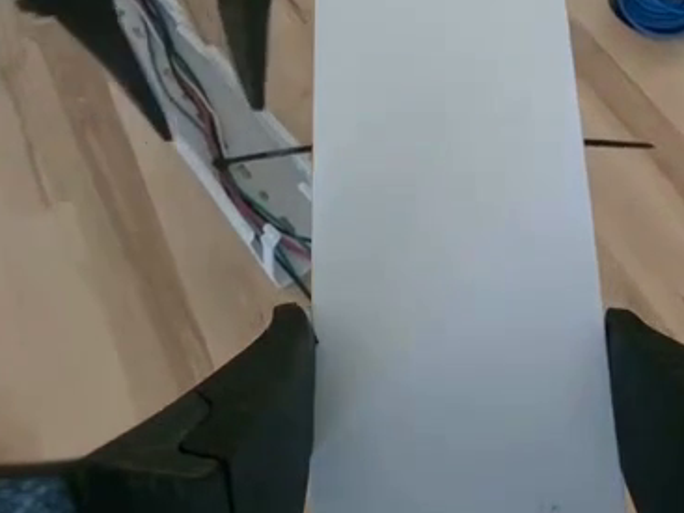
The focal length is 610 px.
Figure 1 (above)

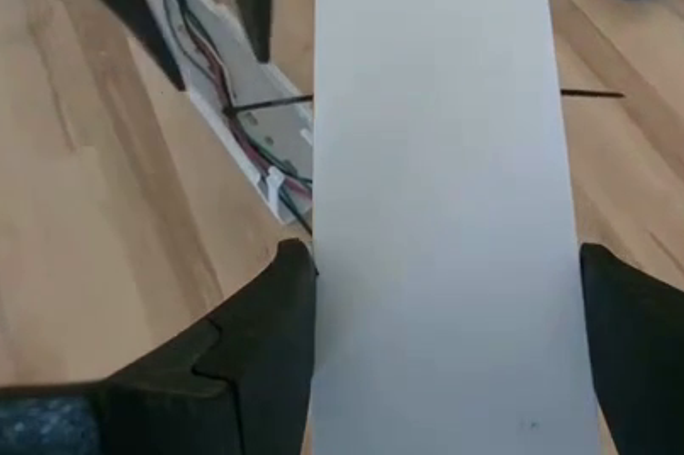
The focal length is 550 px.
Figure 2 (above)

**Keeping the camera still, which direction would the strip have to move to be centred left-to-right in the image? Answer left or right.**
left

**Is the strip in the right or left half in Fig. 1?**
right

